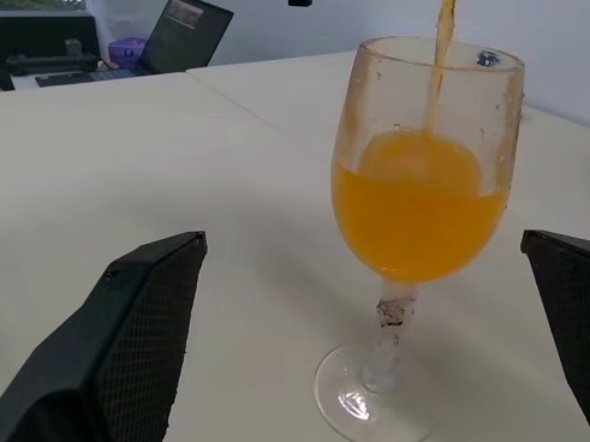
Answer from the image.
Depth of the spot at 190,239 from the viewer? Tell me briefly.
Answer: From where the picture was taken, the spot at 190,239 is about 9.5cm away.
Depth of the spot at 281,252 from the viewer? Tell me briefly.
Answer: From where the picture was taken, the spot at 281,252 is about 35.6cm away.
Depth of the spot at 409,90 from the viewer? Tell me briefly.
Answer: From where the picture was taken, the spot at 409,90 is about 15.3cm away.
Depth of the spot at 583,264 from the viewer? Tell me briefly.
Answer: From where the picture was taken, the spot at 583,264 is about 7.9cm away.
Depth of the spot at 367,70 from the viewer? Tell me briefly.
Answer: From where the picture was taken, the spot at 367,70 is about 16.1cm away.
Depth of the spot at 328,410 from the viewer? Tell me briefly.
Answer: From where the picture was taken, the spot at 328,410 is about 24.6cm away.
